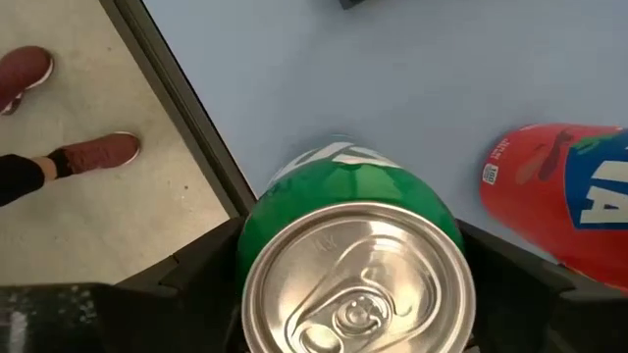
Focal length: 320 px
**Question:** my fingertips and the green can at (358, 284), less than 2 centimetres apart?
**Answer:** no

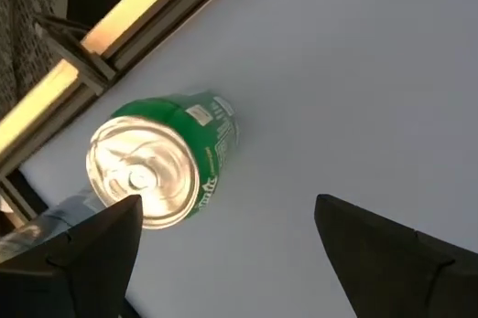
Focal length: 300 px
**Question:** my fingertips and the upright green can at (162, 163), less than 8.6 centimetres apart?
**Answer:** yes

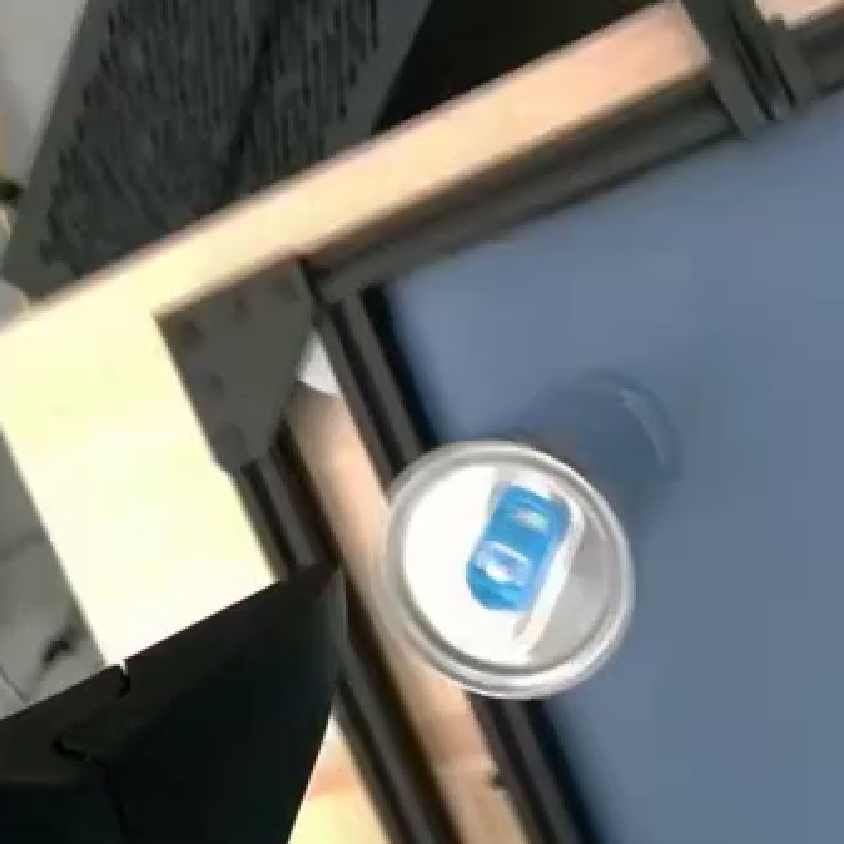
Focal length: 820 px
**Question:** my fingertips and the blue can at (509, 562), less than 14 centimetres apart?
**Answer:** yes

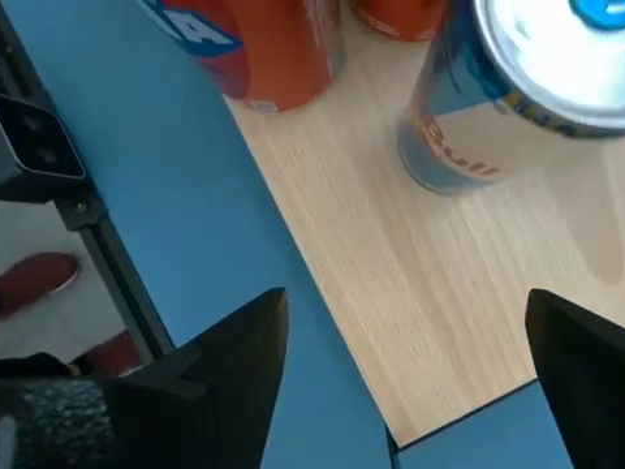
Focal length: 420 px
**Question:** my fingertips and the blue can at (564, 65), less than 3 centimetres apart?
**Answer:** no

